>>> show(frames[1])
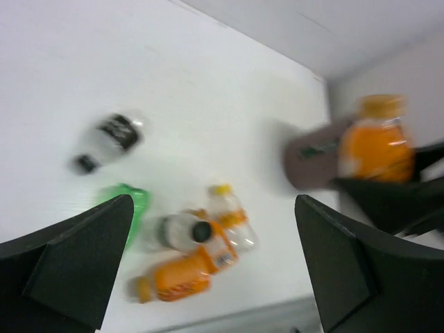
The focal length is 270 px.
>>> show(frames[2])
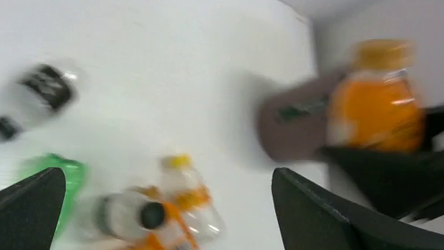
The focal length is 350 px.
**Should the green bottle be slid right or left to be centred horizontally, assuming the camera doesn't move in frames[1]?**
right

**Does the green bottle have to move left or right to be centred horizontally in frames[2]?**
right

